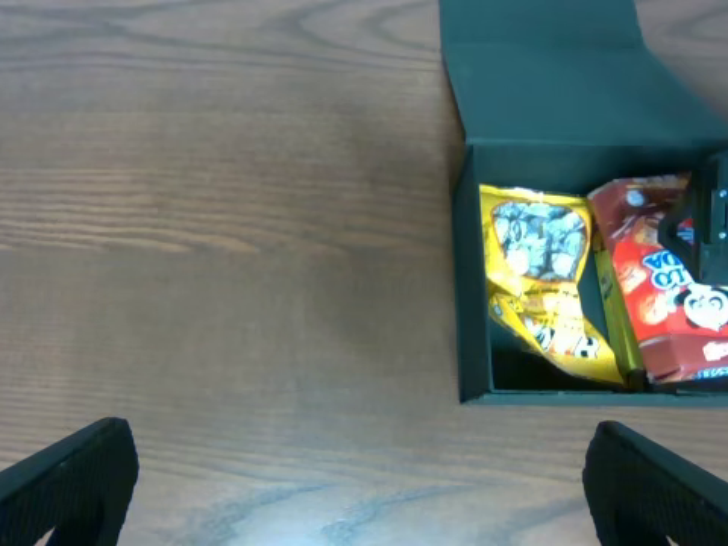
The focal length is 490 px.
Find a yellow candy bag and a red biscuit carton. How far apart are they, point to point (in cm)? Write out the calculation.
Yellow candy bag: pixel (536, 222), depth ≈ 38.4 cm
Red biscuit carton: pixel (690, 317), depth ≈ 31.4 cm
Offset in the image plane ≈ 10.2 cm
Depth offset = 38.4 − 31.4 = 7.0 cm
Total distance = √(offset in the image plane² + depth offset²) = √(10.2² + 7.0²) = 12.4 cm
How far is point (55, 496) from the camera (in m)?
0.072
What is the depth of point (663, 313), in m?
0.324
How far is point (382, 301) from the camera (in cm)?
40.4
